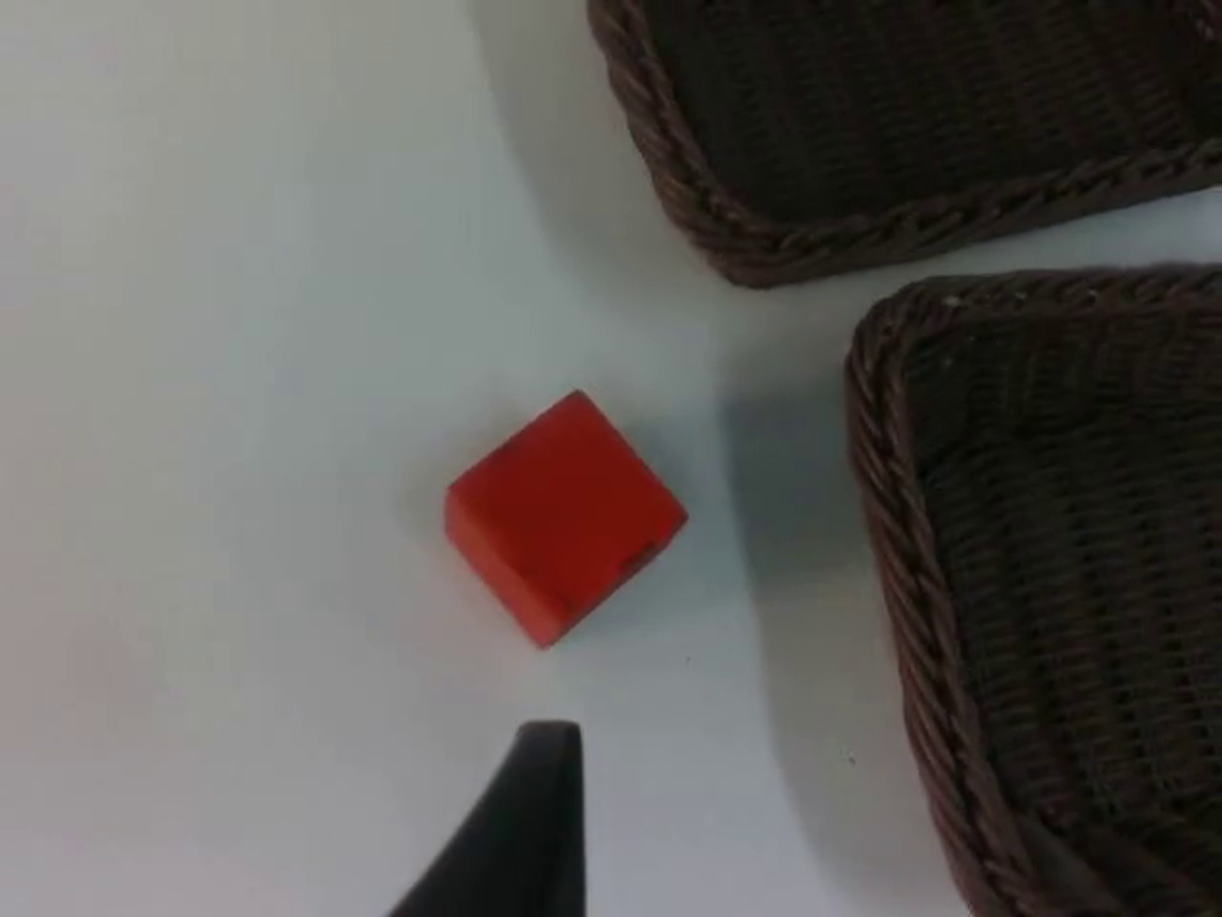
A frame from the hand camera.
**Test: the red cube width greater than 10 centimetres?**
no

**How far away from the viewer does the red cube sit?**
approximately 32.0 centimetres

